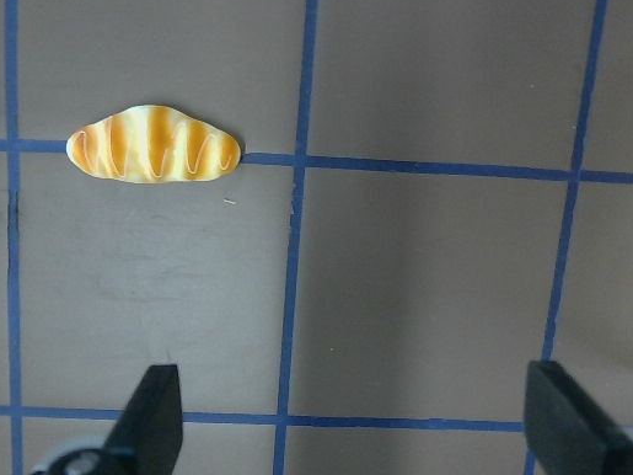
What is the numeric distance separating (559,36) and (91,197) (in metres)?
0.416

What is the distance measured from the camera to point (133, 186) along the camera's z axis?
48.6 centimetres

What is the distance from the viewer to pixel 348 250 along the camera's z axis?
506 millimetres

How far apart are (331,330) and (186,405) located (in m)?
0.150

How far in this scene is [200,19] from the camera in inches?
18.29

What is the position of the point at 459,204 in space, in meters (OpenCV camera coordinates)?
(0.124, -0.028, 0.503)

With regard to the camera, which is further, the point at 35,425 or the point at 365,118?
the point at 35,425

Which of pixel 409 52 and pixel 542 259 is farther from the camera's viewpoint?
pixel 542 259

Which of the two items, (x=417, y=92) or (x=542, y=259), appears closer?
(x=417, y=92)

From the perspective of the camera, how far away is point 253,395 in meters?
0.525

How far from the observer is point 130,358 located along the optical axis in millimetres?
513

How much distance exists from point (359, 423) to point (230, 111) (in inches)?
12.02

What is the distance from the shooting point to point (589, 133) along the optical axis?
0.498 meters

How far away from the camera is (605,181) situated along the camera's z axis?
0.506 m

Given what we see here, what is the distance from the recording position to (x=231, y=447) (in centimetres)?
53.4

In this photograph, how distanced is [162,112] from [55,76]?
9.7cm

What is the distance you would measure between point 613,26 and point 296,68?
268mm

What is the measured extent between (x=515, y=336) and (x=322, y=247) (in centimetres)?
19.6

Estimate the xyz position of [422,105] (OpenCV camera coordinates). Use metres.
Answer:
(0.089, -0.112, 0.486)

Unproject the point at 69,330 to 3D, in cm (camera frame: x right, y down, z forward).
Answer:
(-21.8, 8.2, 50.6)

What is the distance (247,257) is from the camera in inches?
19.77
